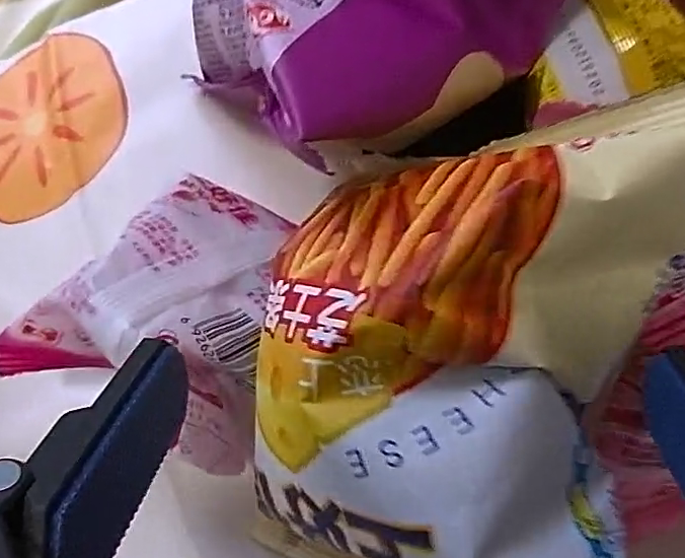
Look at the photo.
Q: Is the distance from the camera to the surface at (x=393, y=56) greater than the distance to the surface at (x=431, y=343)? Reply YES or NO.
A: YES
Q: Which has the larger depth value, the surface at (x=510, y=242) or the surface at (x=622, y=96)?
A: The surface at (x=622, y=96)
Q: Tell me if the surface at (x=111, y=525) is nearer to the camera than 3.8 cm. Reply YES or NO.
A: NO
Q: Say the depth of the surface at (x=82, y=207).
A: 21.7 cm
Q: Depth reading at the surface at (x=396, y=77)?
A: 12.8 cm
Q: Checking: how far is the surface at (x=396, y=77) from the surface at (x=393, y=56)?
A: 0.5 cm
